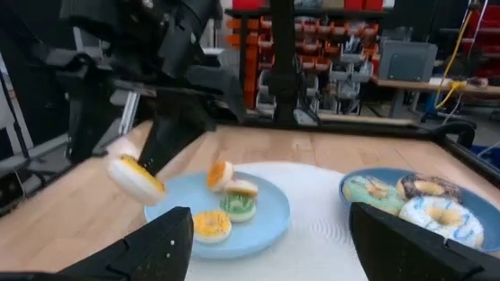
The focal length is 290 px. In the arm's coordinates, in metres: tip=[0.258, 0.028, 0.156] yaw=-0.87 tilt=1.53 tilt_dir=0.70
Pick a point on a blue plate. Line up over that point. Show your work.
Blue plate: pixel (266, 225)
Going straight down, the gripper lands: below the image
Error right in the image ≈ 0.021 m
Error up in the image ≈ 0.208 m
Image right, in the arm's axes = (cos(yaw), sin(yaw)) = (cos(-0.87), sin(-0.87)) = (0.645, -0.764)
Image up, in the arm's axes = (-sin(yaw), cos(yaw)) = (0.764, 0.645)
Move = error right × image right + error up × image up = 0.021 × (0.645, -0.764) + 0.208 × (0.764, 0.645) = (0.172, 0.118) m
Goal = tip + move = (0.258, 0.028) + (0.172, 0.118) = (0.430, 0.146) m
Distance to move = √(0.172² + 0.118²) = 0.209 m
Already lined up (within 0.02 m)? 0.209 ≥ 0.02, so no
